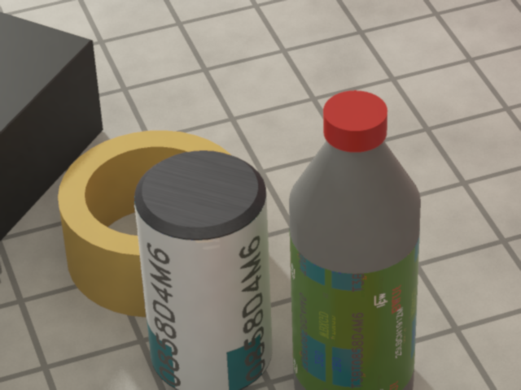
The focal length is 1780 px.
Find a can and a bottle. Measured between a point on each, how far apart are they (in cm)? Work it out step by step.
Can: at (205, 270), depth ≈ 87.6 cm
Bottle: at (354, 256), depth ≈ 84.3 cm
Offset across the image ≈ 7.2 cm
Depth offset = 87.6 − 84.3 = 3.3 cm
Total distance = √(offset across the image² + depth offset²) = √(7.2² + 3.3²) = 7.9 cm
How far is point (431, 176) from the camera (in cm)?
107.0
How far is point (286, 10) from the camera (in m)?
1.202
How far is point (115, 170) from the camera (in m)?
1.025
